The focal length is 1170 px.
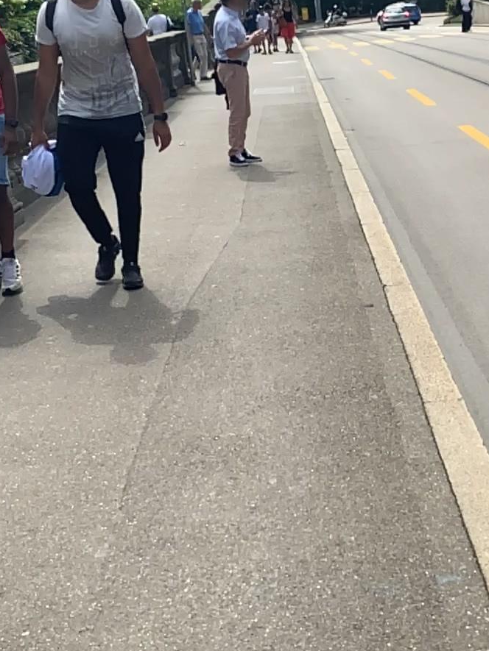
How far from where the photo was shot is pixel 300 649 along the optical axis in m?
2.81

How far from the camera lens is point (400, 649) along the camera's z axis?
276 centimetres

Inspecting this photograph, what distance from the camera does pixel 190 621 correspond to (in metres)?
2.98

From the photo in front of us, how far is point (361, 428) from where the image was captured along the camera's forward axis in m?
4.24

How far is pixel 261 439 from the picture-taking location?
13.9ft

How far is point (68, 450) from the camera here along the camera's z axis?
168 inches

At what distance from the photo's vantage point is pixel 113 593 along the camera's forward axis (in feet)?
10.4

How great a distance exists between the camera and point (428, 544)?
3292 millimetres
